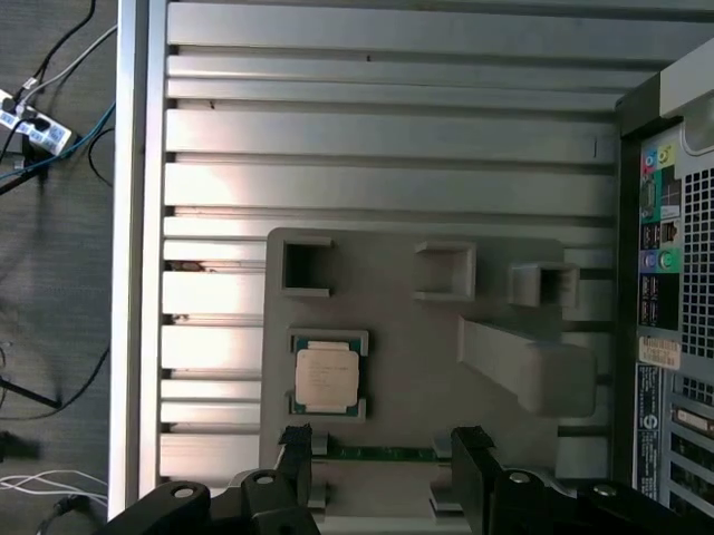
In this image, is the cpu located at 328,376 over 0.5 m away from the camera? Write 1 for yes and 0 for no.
0
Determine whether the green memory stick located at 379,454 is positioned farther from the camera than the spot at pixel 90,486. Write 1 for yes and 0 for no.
0
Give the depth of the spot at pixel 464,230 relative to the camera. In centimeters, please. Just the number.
33
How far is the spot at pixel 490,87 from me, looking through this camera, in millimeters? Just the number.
328
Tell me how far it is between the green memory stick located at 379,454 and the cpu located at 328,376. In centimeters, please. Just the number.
7
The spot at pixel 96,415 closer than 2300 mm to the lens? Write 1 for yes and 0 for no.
1
